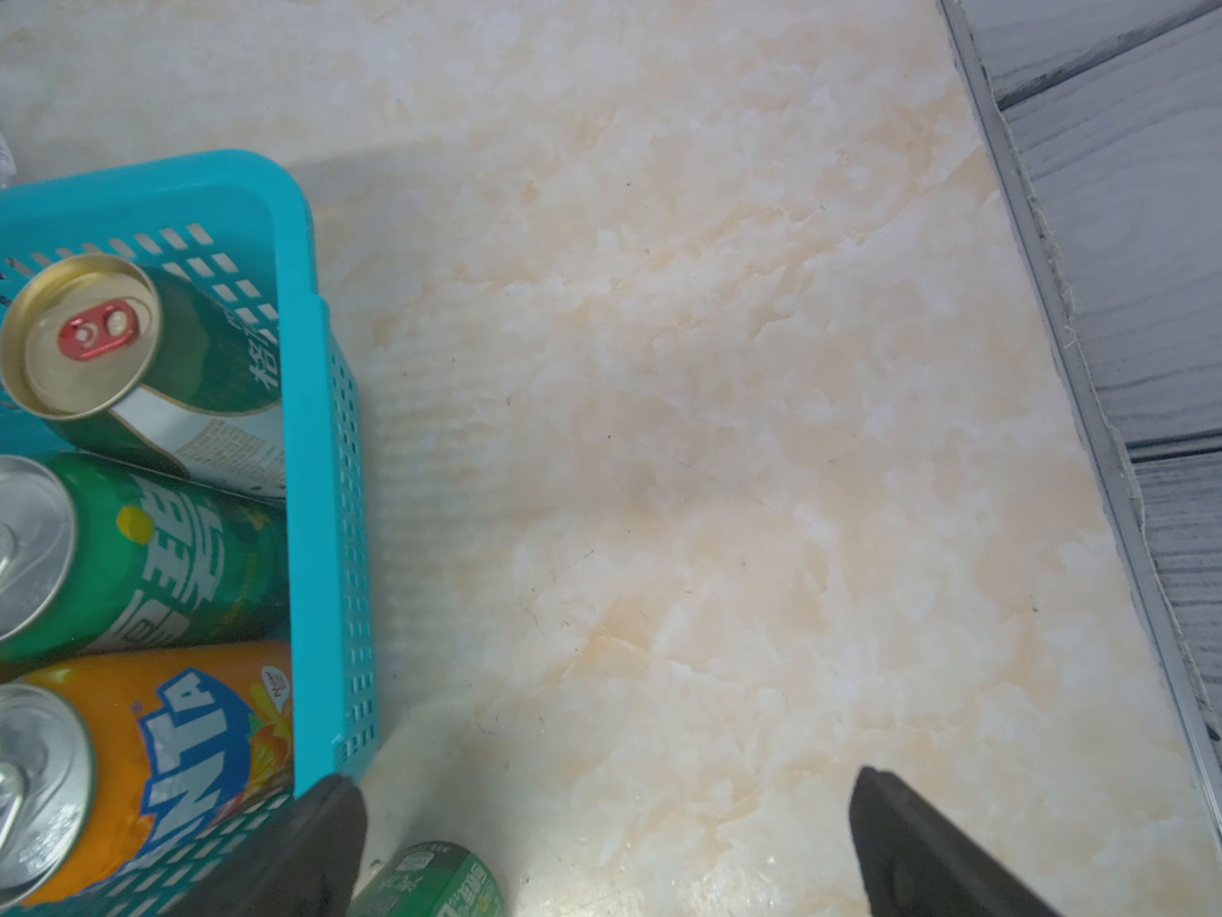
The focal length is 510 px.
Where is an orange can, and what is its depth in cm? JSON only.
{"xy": [86, 764], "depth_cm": 14.1}
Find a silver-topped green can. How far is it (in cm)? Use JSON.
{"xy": [126, 358], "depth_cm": 16.4}
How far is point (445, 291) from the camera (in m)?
0.290
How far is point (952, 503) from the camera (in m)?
0.258
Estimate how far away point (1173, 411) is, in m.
0.273
